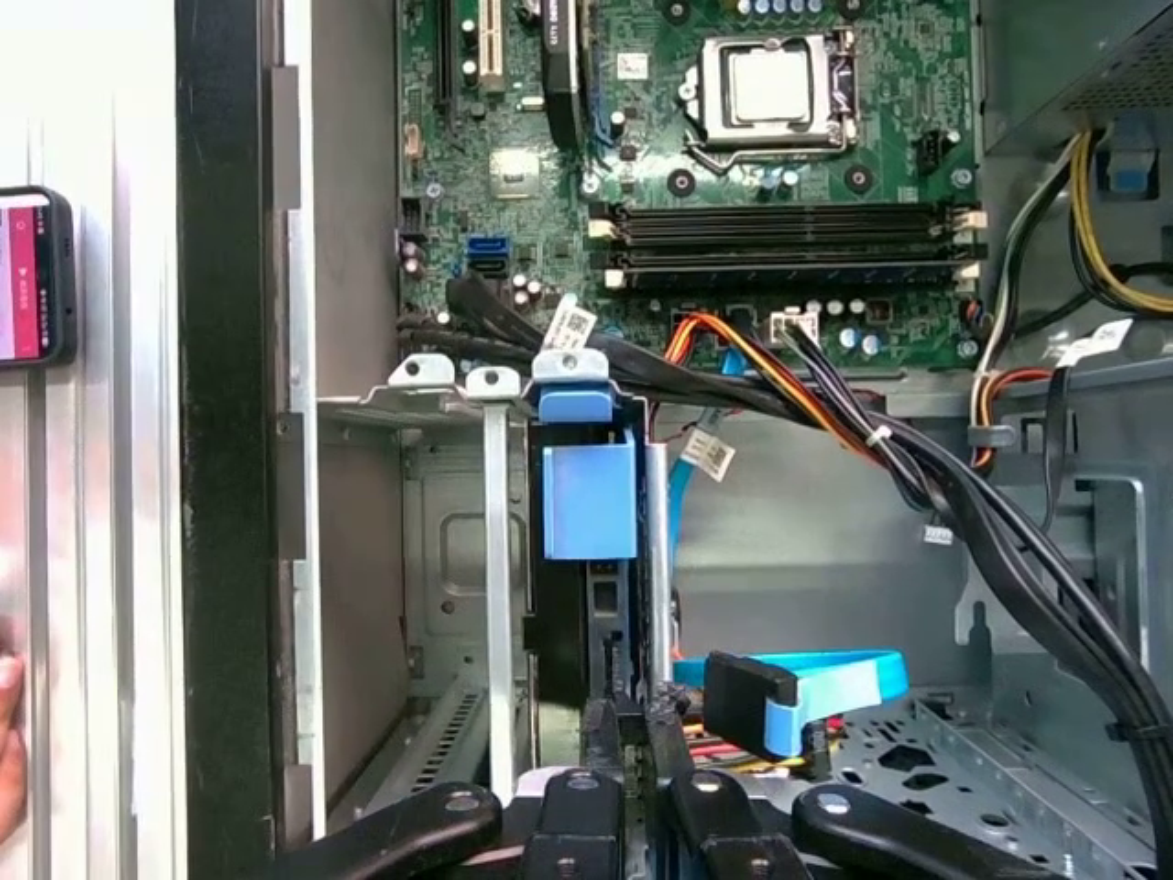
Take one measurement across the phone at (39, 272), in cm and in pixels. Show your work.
Actual size ≈ 7.7 cm
Endpoints: (39, 187), (39, 363)
Size in pixels = 363 - 187 = 176 px
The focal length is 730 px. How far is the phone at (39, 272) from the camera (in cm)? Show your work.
Distance = focal length · actual size / size in pixels = 730 · 7.7 / 176 = 31.9 cm
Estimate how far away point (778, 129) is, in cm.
30.1
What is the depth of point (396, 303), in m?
0.299
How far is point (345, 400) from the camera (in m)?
0.168
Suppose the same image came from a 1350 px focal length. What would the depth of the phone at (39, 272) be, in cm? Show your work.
Distance = focal length · actual size / size in pixels = 1350 · 7.7 / 176 = 59.1 cm
